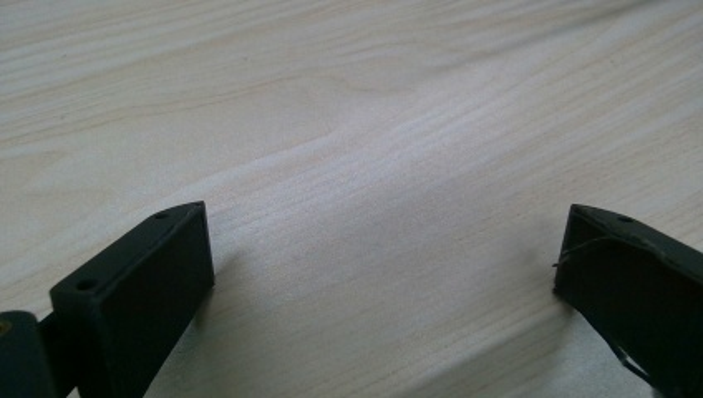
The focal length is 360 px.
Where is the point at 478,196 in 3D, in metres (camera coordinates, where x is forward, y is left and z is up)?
(0.116, -0.041, 0.001)

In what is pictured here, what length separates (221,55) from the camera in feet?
0.461

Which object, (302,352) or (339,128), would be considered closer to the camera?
(302,352)

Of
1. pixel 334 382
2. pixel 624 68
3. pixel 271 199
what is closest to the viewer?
pixel 334 382

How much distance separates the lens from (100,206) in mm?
113

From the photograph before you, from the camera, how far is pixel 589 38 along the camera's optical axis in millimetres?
145

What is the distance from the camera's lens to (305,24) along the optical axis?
14.8cm

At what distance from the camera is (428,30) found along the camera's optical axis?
14.7 cm

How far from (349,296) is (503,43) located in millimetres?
117

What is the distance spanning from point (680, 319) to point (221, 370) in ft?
0.325

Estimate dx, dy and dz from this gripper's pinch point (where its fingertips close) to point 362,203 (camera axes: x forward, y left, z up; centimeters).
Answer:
(0.1, 0.6, 0.6)

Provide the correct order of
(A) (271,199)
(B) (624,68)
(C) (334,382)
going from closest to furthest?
(C) (334,382)
(A) (271,199)
(B) (624,68)

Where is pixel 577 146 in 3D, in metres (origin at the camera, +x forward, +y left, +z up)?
(0.124, -0.078, 0.018)

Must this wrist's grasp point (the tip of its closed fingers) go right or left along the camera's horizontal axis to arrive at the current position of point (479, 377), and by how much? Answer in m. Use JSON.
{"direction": "right", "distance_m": 0.024}

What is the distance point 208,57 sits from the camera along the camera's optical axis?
5.51 inches

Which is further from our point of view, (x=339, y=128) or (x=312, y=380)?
(x=339, y=128)

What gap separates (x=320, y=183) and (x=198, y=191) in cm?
4.0

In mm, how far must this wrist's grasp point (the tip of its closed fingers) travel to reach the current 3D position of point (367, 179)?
15

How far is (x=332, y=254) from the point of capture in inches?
4.23

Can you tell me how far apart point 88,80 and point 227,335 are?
11.1 centimetres

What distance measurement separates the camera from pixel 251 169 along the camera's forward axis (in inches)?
4.68

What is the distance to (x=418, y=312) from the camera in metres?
0.101

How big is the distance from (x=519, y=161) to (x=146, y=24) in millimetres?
156

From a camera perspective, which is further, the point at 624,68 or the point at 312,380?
the point at 624,68

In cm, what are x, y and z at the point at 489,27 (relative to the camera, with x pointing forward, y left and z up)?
(14.8, -5.7, 7.1)

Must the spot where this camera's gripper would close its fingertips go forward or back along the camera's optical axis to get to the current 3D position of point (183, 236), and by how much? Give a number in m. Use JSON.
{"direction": "back", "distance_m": 0.038}

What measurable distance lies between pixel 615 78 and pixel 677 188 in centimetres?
4.7
